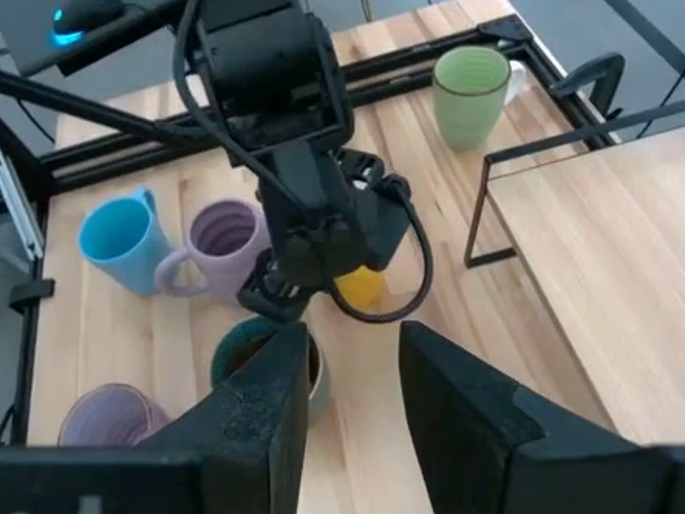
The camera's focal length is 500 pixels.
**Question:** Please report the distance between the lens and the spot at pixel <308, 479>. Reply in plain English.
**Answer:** Somewhere near 47.6 centimeters.

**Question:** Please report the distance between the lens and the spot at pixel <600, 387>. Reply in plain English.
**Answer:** Somewhere near 35.0 centimeters.

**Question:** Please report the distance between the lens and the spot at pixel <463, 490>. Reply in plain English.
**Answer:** Somewhere near 7.5 centimeters.

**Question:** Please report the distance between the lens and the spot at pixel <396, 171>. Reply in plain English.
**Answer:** Somewhere near 66.0 centimeters.

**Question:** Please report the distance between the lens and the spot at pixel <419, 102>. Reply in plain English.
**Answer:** Somewhere near 72.2 centimeters.

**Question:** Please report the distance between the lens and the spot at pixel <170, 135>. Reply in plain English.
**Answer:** Somewhere near 68.8 centimeters.

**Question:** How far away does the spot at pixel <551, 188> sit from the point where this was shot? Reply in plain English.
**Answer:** Its depth is about 44.1 centimeters.

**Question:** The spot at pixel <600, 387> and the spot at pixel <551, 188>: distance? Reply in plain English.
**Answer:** ~17.4 centimeters

